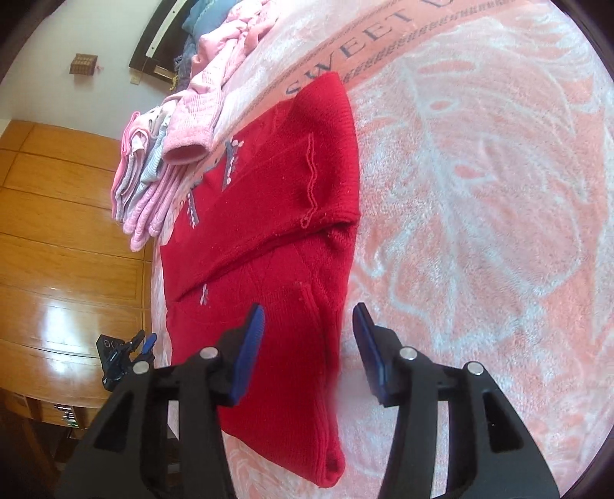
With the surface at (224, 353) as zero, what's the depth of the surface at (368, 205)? 66 mm farther.
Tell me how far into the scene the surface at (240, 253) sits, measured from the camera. Around 214 mm.
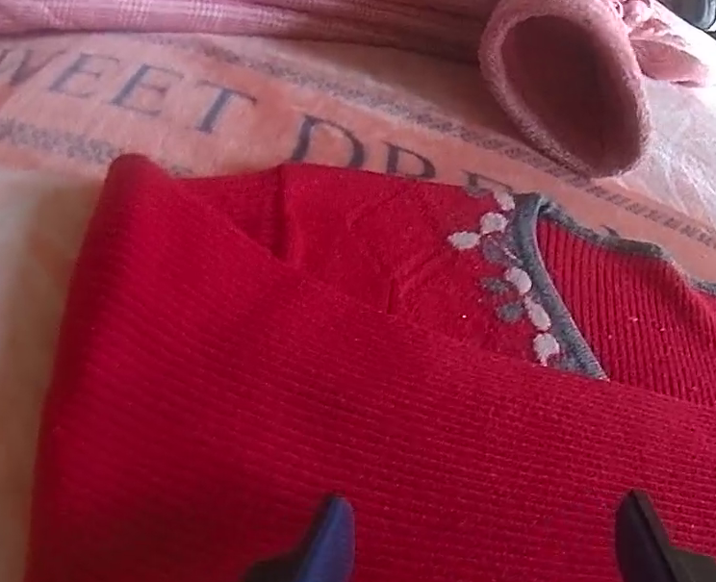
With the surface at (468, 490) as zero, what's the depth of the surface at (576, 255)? 97 mm farther.
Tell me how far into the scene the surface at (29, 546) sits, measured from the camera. Around 113 mm.
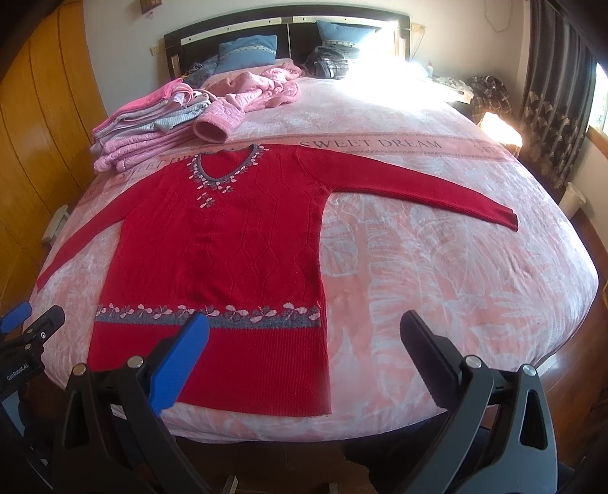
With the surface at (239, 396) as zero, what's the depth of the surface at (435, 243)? 124 mm farther.
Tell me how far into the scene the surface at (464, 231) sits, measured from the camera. Around 352 mm.
